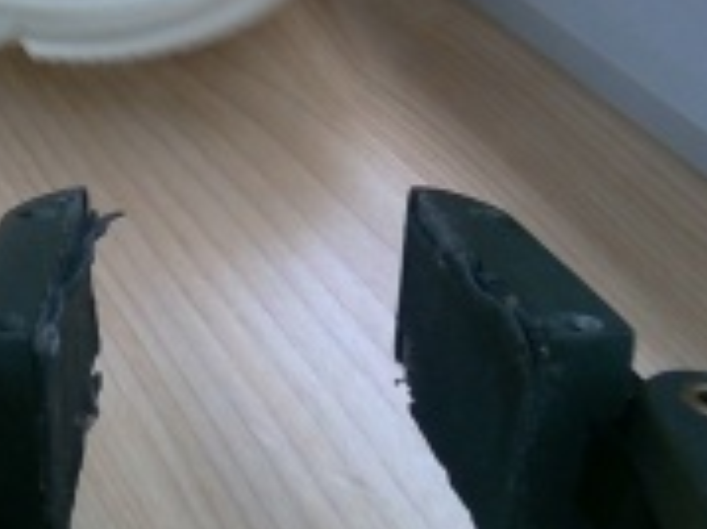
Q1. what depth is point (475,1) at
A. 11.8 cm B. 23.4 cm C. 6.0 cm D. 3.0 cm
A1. B.

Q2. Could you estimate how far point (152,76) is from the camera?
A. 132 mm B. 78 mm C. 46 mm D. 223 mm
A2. D.

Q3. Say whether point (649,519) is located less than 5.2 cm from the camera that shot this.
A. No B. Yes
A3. A.

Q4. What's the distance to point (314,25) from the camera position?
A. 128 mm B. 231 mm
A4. B.

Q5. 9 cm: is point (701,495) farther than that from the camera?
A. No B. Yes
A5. A.

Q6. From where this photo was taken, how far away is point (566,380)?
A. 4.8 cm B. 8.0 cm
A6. B.

